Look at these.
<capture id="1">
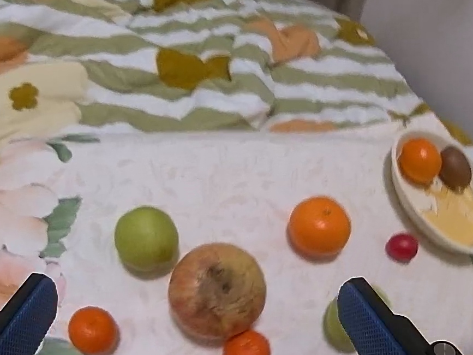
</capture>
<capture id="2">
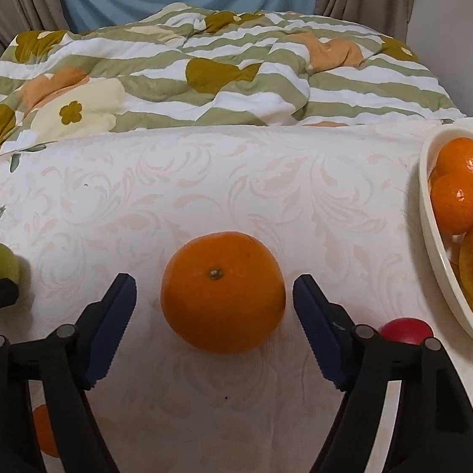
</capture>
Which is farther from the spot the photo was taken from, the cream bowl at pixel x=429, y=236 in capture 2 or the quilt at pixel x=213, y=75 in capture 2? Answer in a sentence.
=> It would be the quilt.
